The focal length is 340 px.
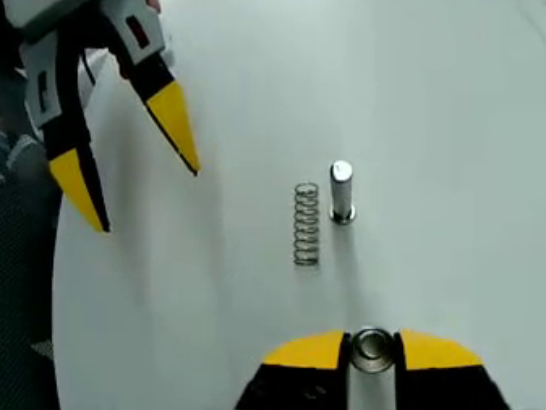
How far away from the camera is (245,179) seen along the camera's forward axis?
0.807ft

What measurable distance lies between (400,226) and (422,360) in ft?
0.453

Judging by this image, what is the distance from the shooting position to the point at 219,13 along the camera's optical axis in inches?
13.45

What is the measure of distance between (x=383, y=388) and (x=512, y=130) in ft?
0.716

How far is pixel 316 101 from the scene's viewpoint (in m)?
0.263

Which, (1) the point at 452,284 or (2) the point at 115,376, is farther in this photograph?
(2) the point at 115,376

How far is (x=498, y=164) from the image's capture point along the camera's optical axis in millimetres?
210

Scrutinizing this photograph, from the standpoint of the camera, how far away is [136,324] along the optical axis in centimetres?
21.9

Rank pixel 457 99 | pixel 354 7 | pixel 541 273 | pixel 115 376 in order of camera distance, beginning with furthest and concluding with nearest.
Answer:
1. pixel 354 7
2. pixel 457 99
3. pixel 115 376
4. pixel 541 273

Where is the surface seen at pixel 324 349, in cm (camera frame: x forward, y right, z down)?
(9.4, 1.3, 4.3)

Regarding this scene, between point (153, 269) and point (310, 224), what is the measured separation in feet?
0.384

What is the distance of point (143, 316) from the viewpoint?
0.220 m

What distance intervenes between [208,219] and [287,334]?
0.094 metres

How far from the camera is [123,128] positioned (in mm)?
293

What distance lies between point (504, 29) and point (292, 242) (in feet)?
1.020

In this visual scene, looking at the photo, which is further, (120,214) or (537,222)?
(120,214)

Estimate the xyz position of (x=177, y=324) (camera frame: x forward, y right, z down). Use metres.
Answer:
(0.213, -0.067, 0.079)

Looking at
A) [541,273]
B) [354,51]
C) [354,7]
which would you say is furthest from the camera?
[354,7]

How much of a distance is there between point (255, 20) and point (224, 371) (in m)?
0.321

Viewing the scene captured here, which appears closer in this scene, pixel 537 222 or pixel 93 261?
pixel 537 222

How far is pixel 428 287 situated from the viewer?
0.190 meters

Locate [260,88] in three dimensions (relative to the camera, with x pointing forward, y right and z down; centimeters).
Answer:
(27.9, -1.4, -9.7)

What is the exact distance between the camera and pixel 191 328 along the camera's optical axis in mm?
211
